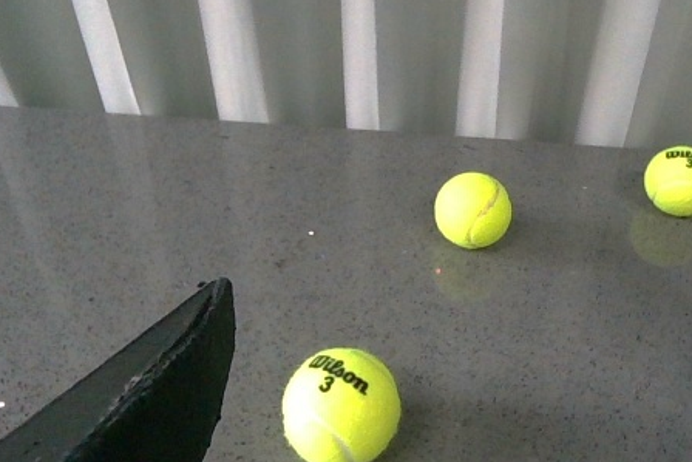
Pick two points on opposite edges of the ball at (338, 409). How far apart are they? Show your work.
True size ≈ 6.6 cm
Edge pixels: (283, 409), (400, 409)
Size in pixels = 400 - 283 = 117 px
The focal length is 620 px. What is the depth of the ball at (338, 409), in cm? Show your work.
Distance from the camera = focal length × true size / size in pixels = 620 × 6.6 / 117 = 35.0 cm
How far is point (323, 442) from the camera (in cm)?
32.9
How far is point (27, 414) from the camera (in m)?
0.380
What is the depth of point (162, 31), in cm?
70.1
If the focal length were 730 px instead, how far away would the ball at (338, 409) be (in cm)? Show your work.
Distance from the camera = focal length × true size / size in pixels = 730 × 6.6 / 117 = 41.2 cm
